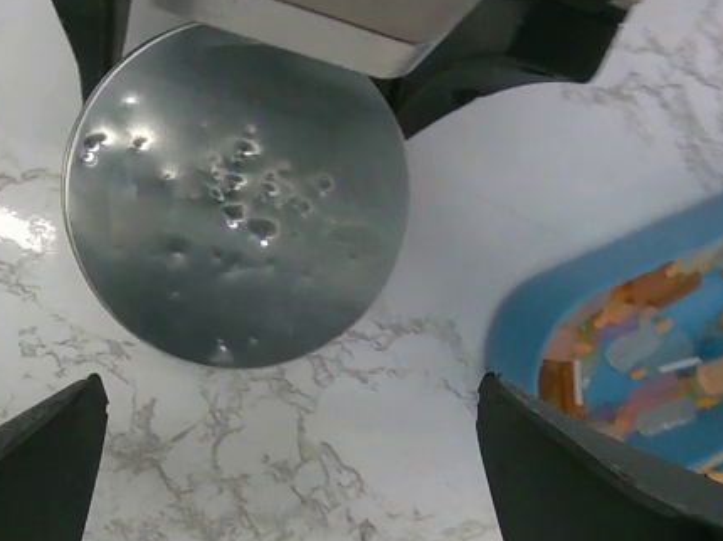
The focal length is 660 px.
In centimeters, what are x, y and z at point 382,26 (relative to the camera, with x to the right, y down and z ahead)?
(0.2, -2.7, 7.4)

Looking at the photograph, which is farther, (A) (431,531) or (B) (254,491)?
(A) (431,531)

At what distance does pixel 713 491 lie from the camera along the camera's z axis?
3.54 inches

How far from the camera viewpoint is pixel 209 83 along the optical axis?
14.7 centimetres

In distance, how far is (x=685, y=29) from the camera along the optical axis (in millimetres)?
306

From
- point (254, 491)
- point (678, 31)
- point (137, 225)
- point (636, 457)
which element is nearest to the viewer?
point (636, 457)

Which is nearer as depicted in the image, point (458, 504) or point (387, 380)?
point (387, 380)

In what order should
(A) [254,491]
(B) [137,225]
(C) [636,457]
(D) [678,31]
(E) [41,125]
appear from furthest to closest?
(D) [678,31]
(A) [254,491]
(E) [41,125]
(B) [137,225]
(C) [636,457]

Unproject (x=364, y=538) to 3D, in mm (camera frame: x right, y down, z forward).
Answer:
(1, 126, 303)

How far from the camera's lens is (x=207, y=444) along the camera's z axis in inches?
10.59

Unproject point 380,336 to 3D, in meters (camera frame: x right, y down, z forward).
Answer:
(0.008, 0.029, 0.286)

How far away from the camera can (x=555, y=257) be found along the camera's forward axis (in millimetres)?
307

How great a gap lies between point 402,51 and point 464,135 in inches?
8.19

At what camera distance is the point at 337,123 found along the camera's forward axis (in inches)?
6.21

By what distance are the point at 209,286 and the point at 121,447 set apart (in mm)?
138

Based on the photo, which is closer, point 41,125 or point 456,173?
point 41,125

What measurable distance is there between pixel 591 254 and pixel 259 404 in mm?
161

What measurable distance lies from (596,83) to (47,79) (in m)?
0.22

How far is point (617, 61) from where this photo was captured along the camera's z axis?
0.30 metres

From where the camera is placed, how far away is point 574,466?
0.330 ft

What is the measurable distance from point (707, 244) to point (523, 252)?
0.232ft

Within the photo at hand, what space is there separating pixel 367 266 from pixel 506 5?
2.58 inches

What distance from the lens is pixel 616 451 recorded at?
4.12 inches
